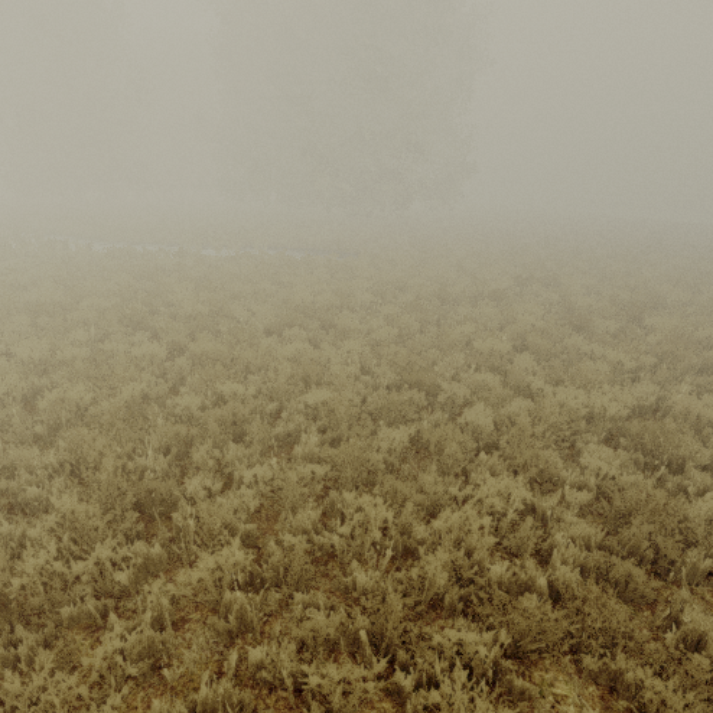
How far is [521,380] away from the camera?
27.6ft

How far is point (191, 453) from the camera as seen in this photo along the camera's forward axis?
5.82 meters

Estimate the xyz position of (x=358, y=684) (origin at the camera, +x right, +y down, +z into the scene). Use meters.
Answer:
(0.01, 2.14, 2.83)

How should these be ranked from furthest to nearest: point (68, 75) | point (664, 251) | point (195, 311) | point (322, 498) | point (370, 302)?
point (68, 75) → point (664, 251) → point (370, 302) → point (195, 311) → point (322, 498)

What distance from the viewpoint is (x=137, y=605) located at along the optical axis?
3.75 m

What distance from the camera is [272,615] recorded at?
3.78 meters

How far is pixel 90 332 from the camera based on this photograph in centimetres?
947

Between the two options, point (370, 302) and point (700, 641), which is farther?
point (370, 302)

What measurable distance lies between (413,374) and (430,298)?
251 inches

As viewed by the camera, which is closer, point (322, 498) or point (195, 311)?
point (322, 498)

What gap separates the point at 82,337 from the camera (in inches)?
344

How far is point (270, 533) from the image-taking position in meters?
4.73

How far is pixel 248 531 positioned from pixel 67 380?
188 inches

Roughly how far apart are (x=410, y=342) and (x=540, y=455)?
4.76 meters

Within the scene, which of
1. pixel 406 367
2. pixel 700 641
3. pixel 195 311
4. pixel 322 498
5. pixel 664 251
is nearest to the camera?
pixel 700 641

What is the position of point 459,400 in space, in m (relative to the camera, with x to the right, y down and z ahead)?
(1.57, 0.71, 7.20)

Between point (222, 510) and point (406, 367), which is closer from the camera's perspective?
point (222, 510)

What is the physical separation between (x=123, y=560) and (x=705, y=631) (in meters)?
4.94

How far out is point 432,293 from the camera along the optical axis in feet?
45.1

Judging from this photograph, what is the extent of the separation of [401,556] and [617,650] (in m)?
1.88
